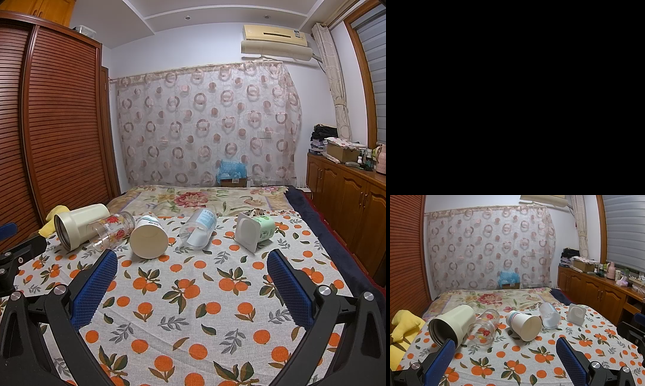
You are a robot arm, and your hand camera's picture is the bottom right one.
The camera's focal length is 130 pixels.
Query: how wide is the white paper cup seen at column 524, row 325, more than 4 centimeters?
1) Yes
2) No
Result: 1) Yes
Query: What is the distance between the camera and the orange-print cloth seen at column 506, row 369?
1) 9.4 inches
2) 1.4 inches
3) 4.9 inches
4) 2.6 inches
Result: 1) 9.4 inches
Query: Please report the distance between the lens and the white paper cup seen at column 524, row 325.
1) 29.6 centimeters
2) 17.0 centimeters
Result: 1) 29.6 centimeters
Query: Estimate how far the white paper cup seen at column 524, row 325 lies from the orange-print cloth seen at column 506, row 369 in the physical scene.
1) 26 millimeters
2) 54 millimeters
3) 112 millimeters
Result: 3) 112 millimeters
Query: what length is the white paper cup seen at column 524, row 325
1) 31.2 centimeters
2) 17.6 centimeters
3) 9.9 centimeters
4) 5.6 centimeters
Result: 3) 9.9 centimeters
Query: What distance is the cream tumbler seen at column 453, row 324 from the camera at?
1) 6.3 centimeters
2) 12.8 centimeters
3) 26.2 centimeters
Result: 3) 26.2 centimeters
